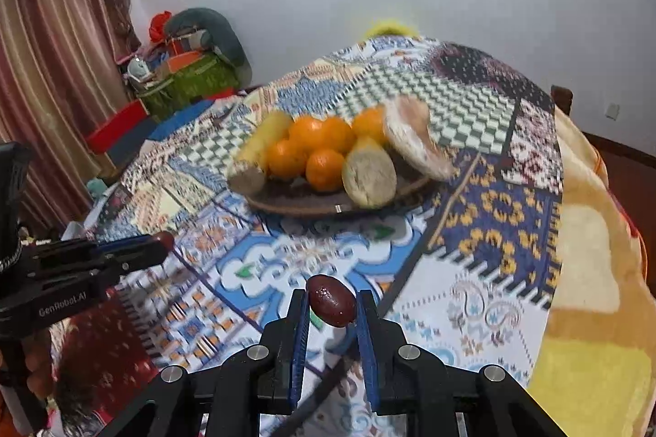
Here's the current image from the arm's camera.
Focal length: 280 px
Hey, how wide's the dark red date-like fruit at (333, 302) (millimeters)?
18 millimeters.
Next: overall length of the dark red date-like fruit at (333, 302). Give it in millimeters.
26 millimeters.
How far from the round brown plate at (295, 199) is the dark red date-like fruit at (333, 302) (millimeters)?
144 millimeters.
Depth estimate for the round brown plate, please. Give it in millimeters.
243 millimeters.
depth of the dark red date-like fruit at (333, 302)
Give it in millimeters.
114 millimeters.
